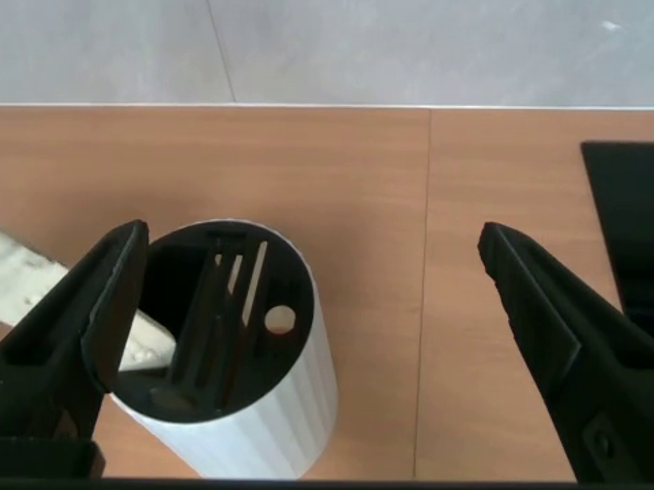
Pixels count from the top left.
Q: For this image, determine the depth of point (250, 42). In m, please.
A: 0.647
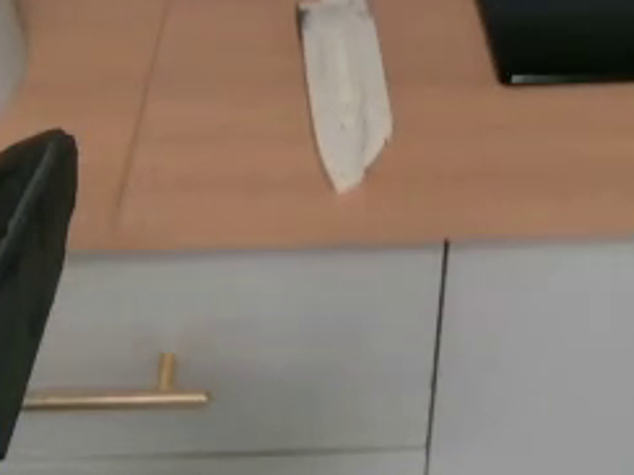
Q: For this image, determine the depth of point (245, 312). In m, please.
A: 0.490
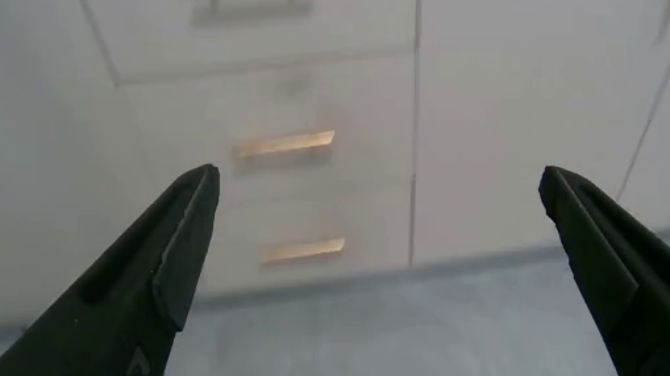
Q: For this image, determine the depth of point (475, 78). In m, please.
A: 0.656
